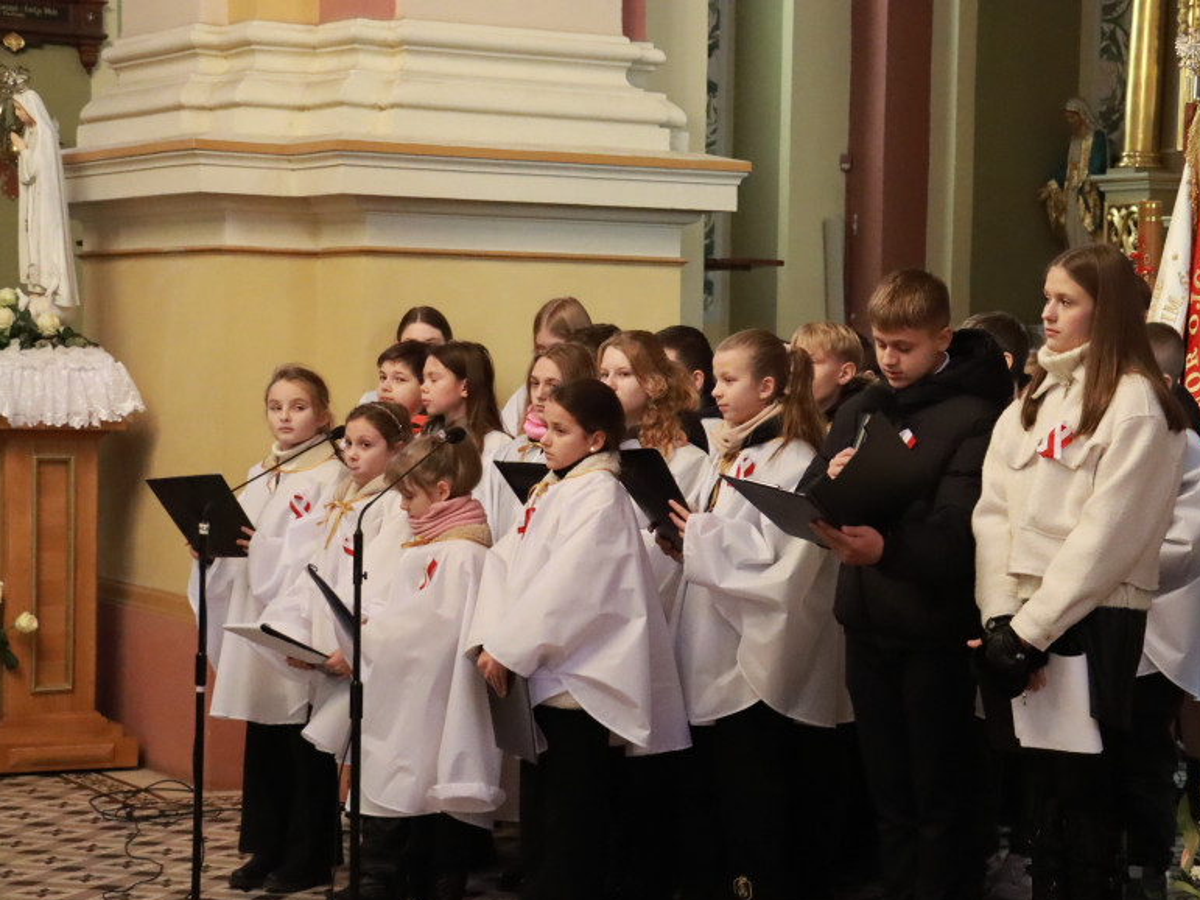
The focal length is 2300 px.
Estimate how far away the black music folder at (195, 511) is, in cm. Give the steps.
Edges: (147, 480), (245, 554)
True span ≈ 32.6 cm
Span in the image = √((245 − 147)² + (554 − 480)²) = 123 px
Depth = focal length × true span ÷ span in the image = 2300 × 32.6 ÷ 123 = 609.6 cm
